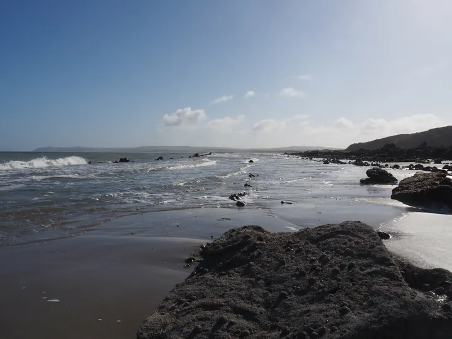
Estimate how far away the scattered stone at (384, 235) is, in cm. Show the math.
Endpoints: (376, 233), (390, 236)
Physical size: about 28.5 cm
Apparent size = sqrt((390 - 376)^2 + (236 - 233)^2) = 14 px
Focal length: about 310 px
Depth = focal length * physical size / apparent size = 310 * 28.5 / 14 = 631.1 cm
